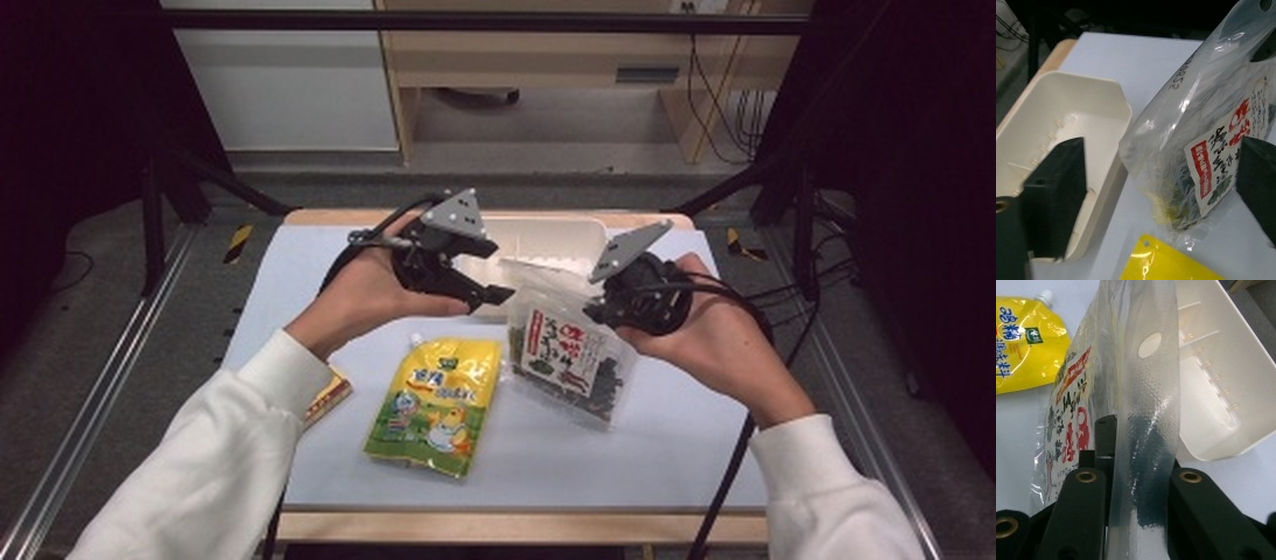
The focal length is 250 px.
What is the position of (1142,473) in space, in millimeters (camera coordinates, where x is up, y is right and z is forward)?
(-15, 2, 74)

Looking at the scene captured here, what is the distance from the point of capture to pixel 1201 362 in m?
0.406

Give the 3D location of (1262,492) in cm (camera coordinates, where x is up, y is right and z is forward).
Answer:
(-10.3, 17.6, 38.4)

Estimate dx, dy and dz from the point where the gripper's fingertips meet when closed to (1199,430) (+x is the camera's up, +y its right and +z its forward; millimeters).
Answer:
(-8, 95, 260)

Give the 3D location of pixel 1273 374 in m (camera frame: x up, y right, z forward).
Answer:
(0.056, 0.167, 0.338)

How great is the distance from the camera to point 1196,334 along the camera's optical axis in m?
0.392

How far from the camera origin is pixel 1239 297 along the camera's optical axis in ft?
4.900

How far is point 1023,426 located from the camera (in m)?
0.285

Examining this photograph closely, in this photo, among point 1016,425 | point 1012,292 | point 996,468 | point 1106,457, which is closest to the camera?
point 1106,457

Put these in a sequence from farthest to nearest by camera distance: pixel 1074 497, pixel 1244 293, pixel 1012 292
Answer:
pixel 1244 293
pixel 1012 292
pixel 1074 497

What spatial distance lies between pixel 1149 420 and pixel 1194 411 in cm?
31.3

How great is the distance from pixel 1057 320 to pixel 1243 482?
34.1cm

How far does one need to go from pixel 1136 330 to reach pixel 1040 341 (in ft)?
0.859

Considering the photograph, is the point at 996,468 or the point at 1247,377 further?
the point at 1247,377

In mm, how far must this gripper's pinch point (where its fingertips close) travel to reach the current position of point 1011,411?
223

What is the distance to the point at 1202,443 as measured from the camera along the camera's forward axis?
366 millimetres

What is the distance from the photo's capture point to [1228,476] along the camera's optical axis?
37.1 cm

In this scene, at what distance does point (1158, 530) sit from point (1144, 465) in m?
0.018

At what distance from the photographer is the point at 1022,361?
11.44 inches

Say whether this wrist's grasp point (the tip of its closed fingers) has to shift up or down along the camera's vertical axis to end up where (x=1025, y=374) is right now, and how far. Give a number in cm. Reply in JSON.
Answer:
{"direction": "up", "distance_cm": 6.0}

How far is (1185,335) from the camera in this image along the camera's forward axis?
1.337ft

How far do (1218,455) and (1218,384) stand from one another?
0.132 meters

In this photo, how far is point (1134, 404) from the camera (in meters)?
0.080

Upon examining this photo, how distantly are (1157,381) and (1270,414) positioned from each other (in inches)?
12.42

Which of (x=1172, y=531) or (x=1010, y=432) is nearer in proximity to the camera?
(x=1172, y=531)

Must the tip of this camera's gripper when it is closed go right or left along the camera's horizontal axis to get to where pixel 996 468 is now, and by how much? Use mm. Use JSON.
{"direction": "left", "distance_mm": 146}

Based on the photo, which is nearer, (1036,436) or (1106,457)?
(1106,457)
